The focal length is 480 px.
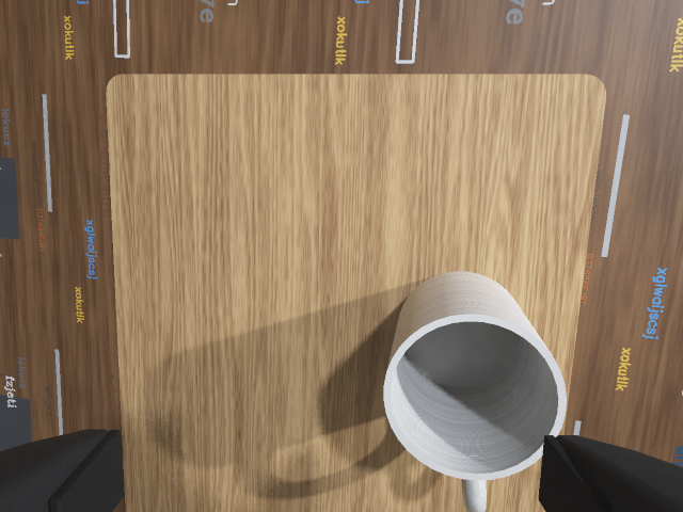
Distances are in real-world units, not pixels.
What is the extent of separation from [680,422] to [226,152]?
0.968 feet

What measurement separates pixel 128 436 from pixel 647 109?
14.48 inches

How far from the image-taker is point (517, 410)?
0.23 meters

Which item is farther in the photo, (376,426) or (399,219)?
(376,426)

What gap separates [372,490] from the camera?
299 millimetres

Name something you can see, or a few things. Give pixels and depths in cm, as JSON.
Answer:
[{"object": "mug", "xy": [471, 383], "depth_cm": 27.3}]

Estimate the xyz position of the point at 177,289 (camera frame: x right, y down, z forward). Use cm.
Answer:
(-10.3, 2.1, 30.1)

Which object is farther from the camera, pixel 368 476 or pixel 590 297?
pixel 368 476

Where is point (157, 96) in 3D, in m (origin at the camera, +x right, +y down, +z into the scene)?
(-0.109, -0.095, 0.283)

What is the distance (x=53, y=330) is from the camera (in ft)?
1.06

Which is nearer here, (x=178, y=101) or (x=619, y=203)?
(x=619, y=203)

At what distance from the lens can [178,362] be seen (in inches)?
12.19

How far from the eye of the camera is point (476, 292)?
0.717 ft

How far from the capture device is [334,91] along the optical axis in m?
0.26

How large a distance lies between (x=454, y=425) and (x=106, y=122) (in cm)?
26.5

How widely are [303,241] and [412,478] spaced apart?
0.16 meters

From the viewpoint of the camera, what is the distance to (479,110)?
0.25m

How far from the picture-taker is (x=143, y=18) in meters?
0.28
